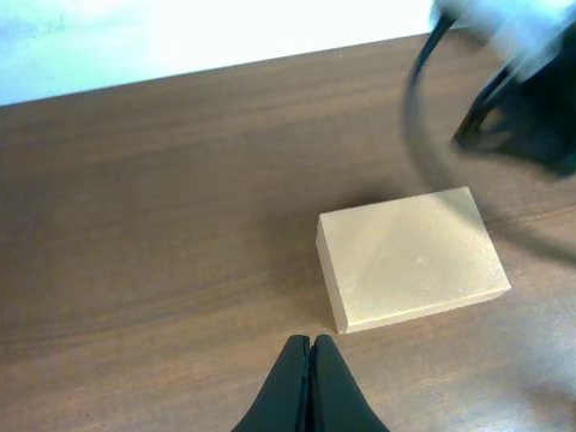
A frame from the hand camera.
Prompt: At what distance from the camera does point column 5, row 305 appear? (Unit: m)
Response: 0.535

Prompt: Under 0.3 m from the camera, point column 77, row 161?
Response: No.

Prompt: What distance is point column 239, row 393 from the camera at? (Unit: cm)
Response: 48.3

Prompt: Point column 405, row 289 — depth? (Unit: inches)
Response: 16.8

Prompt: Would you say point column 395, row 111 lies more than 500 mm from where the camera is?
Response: Yes.

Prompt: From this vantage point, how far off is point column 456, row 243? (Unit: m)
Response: 0.451

